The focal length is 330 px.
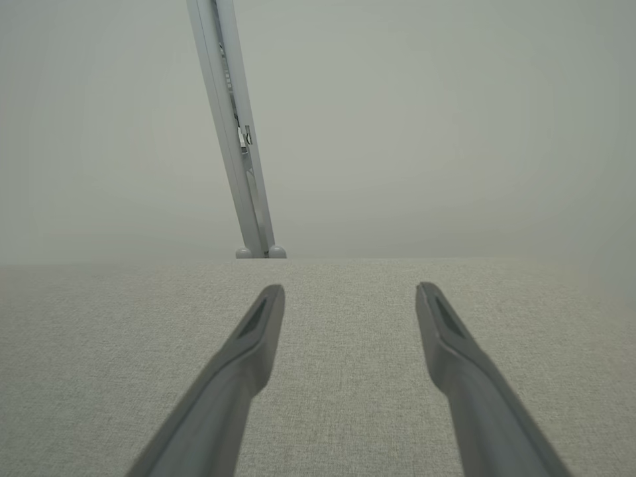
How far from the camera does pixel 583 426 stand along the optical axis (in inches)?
7.53

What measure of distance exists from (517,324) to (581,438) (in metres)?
0.116

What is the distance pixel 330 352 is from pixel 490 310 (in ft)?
0.555

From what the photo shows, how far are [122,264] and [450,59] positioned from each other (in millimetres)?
602

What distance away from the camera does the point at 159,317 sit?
1.123ft

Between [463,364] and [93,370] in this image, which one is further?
[93,370]

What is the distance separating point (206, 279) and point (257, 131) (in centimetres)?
35.8

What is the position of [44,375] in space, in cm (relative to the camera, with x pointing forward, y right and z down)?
(28.1, -23.1, 11.6)

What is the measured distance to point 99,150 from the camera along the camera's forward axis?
71.9 centimetres

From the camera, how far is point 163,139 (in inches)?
27.04

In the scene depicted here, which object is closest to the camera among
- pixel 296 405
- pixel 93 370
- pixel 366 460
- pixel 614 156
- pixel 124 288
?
pixel 366 460

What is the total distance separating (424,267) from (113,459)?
13.78 inches

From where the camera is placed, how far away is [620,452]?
0.565 ft

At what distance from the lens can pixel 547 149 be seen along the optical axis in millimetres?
570

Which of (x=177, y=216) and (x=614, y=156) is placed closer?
(x=614, y=156)

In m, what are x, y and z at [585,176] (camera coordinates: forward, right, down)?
(0.573, 0.497, -0.117)

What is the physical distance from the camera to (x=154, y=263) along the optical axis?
1.567ft

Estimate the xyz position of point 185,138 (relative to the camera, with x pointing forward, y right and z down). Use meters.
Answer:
(0.678, -0.256, -0.194)

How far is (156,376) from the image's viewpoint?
0.267 metres

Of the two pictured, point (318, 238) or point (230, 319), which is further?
point (318, 238)

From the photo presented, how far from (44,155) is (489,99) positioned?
2.943ft

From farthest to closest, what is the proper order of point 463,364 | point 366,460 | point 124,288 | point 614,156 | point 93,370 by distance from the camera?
point 614,156
point 124,288
point 93,370
point 366,460
point 463,364

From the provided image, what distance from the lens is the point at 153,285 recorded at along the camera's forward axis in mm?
412
